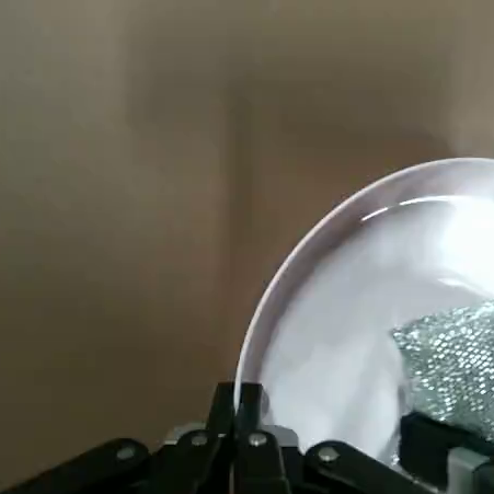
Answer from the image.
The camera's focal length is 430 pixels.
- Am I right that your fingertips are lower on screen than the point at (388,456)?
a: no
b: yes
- a
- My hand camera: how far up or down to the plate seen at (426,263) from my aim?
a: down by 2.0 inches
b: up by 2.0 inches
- b
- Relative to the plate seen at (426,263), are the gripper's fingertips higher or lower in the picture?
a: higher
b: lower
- b
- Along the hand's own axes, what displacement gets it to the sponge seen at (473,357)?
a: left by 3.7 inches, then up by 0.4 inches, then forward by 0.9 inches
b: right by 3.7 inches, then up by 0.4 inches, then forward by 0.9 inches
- b
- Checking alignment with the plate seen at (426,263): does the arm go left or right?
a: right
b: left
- a
